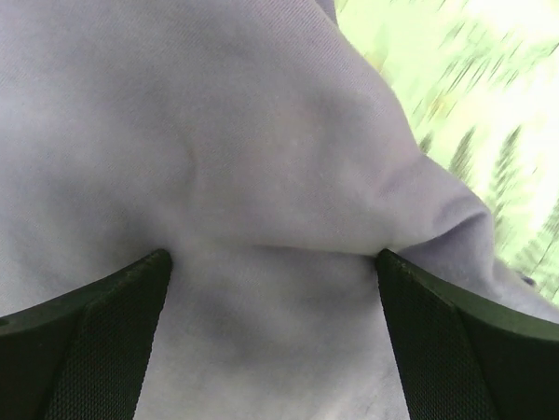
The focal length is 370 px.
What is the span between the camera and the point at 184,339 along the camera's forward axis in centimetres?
15.1

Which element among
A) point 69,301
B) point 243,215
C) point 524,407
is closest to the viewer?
point 524,407

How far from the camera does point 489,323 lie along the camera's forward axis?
76 millimetres

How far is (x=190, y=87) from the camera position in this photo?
120 mm

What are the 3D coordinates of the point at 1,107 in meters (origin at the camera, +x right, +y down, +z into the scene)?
(-0.092, -0.034, 0.119)

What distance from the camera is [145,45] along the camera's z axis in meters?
0.114

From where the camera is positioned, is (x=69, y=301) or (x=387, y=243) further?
(x=387, y=243)

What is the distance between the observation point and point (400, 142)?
0.128 meters

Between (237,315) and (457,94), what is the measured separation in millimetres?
124

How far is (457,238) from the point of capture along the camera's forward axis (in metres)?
0.133

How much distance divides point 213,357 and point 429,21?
0.156 meters

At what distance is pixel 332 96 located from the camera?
0.121 metres

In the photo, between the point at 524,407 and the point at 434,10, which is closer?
the point at 524,407

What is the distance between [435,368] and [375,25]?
115mm

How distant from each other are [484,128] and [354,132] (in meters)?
0.063

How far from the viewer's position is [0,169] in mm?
125

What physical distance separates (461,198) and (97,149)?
0.129 meters

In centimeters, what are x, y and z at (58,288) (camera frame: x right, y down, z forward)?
(-8.6, 3.1, 13.9)

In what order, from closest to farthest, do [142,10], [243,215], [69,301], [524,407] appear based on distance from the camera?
[524,407] → [69,301] → [142,10] → [243,215]

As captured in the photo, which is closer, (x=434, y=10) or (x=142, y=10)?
(x=142, y=10)

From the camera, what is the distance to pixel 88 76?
4.61 inches

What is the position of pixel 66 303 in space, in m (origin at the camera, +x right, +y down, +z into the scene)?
(-0.052, 0.023, 0.089)

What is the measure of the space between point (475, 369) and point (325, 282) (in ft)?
0.239
